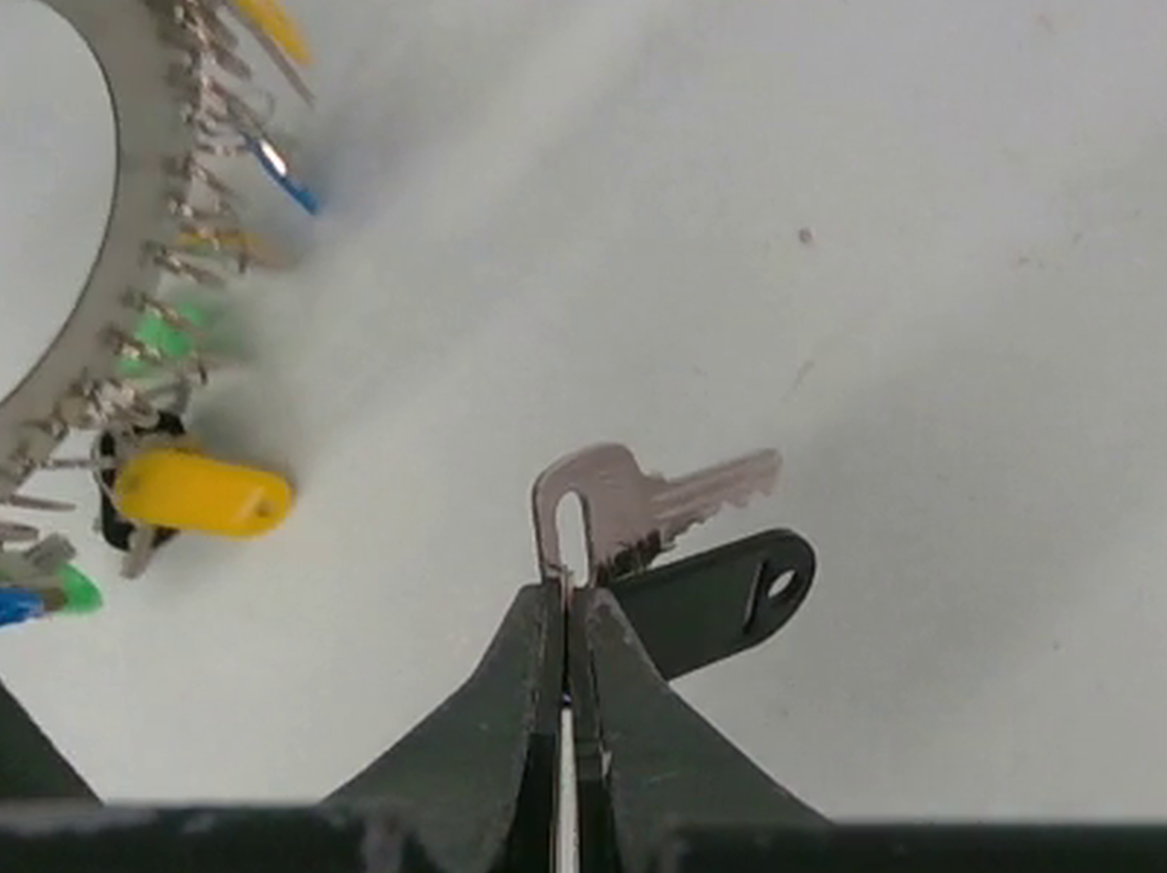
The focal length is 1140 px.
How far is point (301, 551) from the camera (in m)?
0.319
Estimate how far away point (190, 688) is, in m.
0.320
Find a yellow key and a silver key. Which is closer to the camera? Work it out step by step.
Yellow key: pixel (173, 487), depth ≈ 29.7 cm
Silver key: pixel (638, 513), depth ≈ 17.6 cm
Comparison: 17.6 < 29.7
Closer: silver key
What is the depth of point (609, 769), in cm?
8.6
